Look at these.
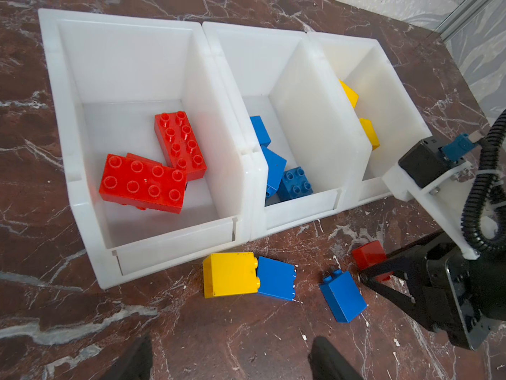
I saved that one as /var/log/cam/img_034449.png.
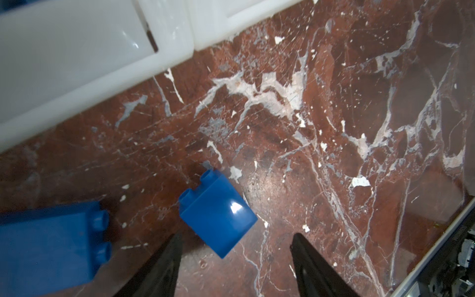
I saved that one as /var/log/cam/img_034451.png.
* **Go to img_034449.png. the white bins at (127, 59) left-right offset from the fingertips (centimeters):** 9 to the left
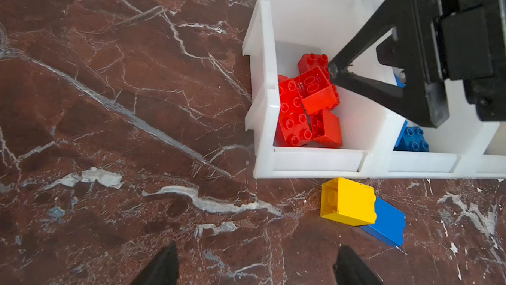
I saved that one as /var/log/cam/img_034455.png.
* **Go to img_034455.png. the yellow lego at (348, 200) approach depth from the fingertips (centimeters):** 11
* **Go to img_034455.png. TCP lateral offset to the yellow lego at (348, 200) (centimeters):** 9 to the right
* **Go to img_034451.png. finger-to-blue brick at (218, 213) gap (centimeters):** 2
